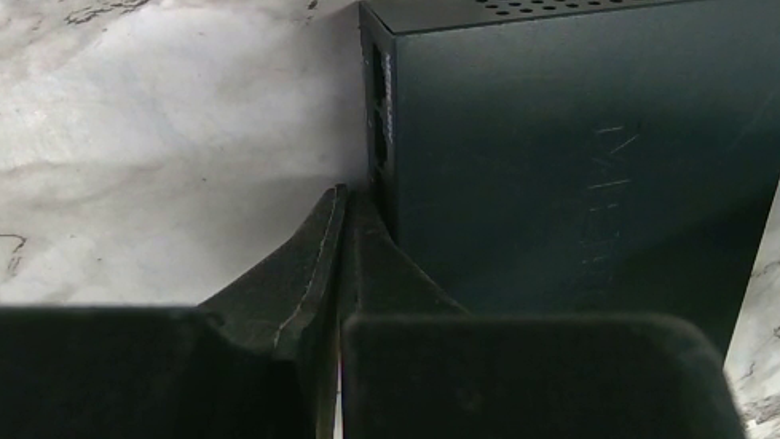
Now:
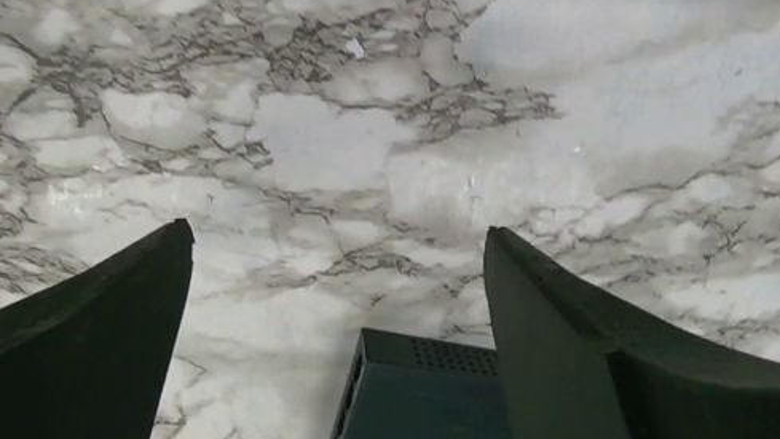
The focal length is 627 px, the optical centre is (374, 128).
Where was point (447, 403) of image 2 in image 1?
[517, 153]
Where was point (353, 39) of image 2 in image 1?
out of view
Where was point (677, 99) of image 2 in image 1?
out of view
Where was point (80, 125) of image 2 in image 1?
out of view
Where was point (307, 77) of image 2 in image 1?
out of view
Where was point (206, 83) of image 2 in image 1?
out of view
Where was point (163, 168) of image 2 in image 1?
out of view
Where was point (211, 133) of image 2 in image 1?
out of view
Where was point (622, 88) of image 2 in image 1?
out of view
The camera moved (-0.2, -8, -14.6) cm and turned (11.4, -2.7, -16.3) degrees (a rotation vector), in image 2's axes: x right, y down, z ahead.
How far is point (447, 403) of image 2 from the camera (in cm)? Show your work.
In image 1: (517, 153)
Lens distortion: small
With the camera's turn undone = (517, 153) rotated by (-11.4, 2.7, 16.3) degrees = (522, 326)
Disparity in y = 326 − 403 = -77 px
Pixels from centre = 326 − 128 = 198 px
Depth = (focal length × move down − pixels from centre × move ahead) / disparity = (627 × (-8) − 198 × (-14.6)) / (-77) = (-5016 − (-2890.8)) / (-77) = -2125.2 / (-77) = 27.6 cm
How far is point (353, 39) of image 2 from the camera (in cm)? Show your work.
In image 1: out of view, so can't triangulate
Depth ≈ 24.3 cm
